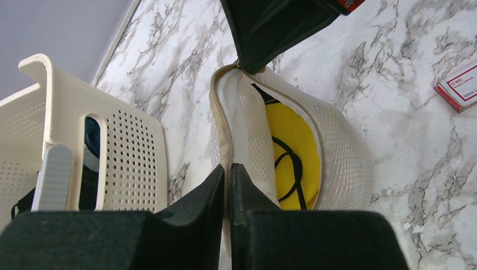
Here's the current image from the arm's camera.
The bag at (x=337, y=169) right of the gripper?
Yes.
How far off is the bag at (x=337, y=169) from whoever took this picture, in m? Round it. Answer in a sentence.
The bag at (x=337, y=169) is at a depth of 0.20 m.
